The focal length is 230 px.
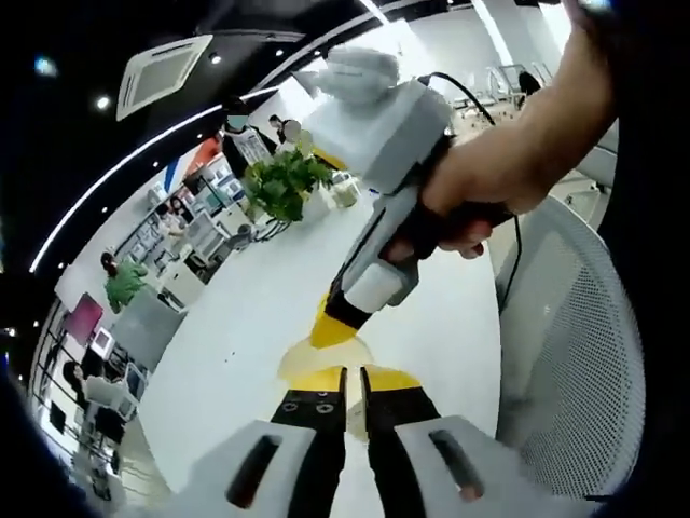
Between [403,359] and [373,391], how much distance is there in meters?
0.273

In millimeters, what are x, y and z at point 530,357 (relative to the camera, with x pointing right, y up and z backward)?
(234, -129, -205)

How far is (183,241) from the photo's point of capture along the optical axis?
3.254m

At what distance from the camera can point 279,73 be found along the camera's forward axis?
419.4 centimetres

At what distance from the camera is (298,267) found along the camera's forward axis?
0.675 metres

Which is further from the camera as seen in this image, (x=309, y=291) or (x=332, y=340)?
(x=309, y=291)

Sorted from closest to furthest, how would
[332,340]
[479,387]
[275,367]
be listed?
[332,340] → [479,387] → [275,367]

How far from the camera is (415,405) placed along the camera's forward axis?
66 millimetres

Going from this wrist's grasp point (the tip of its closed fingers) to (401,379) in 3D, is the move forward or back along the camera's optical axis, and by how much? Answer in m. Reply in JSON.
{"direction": "back", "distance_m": 0.038}

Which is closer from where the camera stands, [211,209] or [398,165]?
[398,165]

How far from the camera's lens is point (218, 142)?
4905 mm

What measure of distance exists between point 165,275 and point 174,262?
0.959ft

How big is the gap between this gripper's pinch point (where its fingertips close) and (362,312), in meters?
0.022

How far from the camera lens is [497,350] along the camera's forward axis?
9.96 inches

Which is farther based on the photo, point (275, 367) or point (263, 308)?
point (263, 308)

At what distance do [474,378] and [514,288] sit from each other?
0.500 feet

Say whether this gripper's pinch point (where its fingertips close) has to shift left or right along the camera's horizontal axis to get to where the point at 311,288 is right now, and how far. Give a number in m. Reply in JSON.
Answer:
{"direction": "left", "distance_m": 0.097}

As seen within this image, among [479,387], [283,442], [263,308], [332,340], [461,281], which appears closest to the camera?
[283,442]

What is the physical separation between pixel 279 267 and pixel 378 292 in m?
0.667

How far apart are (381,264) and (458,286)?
31.4cm

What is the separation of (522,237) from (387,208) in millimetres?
273

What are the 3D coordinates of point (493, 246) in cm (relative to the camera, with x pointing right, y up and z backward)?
(27.6, 2.3, -37.9)

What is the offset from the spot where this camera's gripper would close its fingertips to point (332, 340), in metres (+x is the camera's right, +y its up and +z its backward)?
(-0.010, -0.006, -0.025)

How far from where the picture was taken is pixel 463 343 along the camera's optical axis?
0.951 ft

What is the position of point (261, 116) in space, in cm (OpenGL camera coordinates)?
(-251.3, 401.1, -515.9)

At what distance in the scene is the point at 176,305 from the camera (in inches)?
80.53

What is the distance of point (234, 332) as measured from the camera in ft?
1.905
